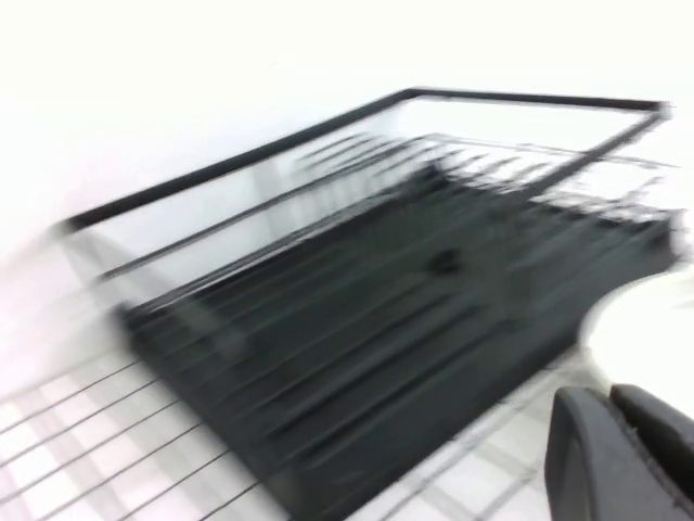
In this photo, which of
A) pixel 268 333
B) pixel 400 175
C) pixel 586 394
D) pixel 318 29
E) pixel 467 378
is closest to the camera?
pixel 586 394

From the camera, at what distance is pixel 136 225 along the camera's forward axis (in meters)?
0.57

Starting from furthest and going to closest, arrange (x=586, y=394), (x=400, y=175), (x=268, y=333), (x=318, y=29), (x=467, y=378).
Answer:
1. (x=400, y=175)
2. (x=318, y=29)
3. (x=268, y=333)
4. (x=467, y=378)
5. (x=586, y=394)

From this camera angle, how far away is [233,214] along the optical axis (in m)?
0.63

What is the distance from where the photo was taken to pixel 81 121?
515 mm

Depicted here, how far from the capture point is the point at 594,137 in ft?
2.69

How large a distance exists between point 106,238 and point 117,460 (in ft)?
0.67

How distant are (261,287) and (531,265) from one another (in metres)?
0.24

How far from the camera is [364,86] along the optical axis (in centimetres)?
68.5

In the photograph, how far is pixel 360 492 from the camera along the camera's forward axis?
0.36 metres

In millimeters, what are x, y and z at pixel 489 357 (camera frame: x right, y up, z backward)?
(98, -64, -462)

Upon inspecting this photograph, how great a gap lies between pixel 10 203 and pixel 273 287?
0.724 feet

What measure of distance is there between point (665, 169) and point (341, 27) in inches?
14.75

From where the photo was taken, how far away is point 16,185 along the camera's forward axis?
1.637 feet

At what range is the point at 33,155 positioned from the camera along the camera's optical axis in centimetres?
50.0

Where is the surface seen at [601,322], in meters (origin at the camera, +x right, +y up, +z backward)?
(0.161, -0.036, -0.425)

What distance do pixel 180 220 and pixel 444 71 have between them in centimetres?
35.0

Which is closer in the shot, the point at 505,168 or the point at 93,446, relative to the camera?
the point at 93,446

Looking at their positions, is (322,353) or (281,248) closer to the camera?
(322,353)

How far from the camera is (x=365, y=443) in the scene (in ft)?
1.31

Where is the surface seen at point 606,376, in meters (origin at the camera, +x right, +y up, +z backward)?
(0.148, -0.063, -0.383)

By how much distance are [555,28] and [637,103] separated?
0.30m

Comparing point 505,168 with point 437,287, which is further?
point 505,168
